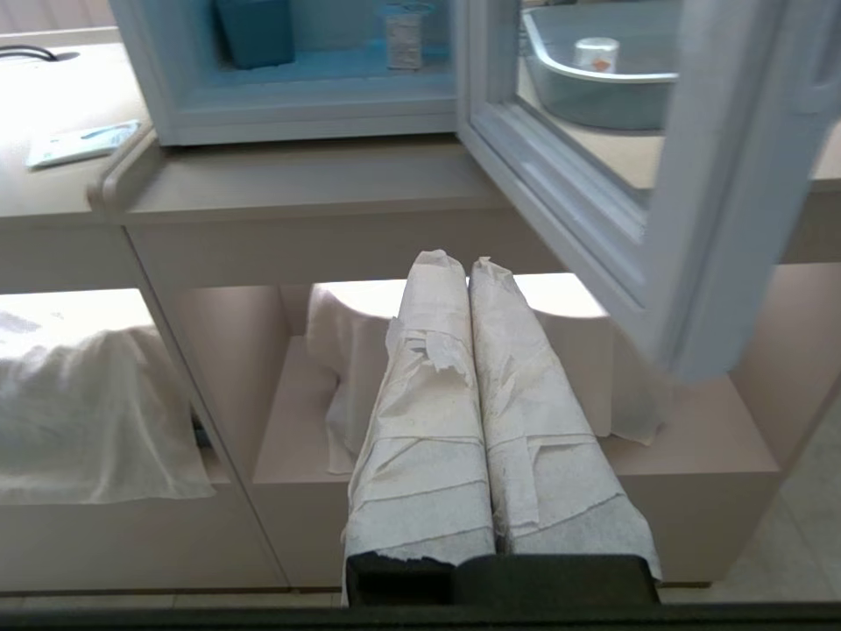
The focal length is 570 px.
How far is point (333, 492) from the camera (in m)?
0.907
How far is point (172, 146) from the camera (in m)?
0.673
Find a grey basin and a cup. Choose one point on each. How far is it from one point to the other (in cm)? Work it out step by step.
Grey basin: at (581, 91), depth ≈ 63.8 cm
Cup: at (596, 54), depth ≈ 65.7 cm
Offset across the image ≈ 5.5 cm
Depth offset = 65.7 − 63.8 = 1.9 cm
Distance = √(offset across the image² + depth offset²) = √(5.5² + 1.9²) = 5.8 cm
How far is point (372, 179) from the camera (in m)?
0.584
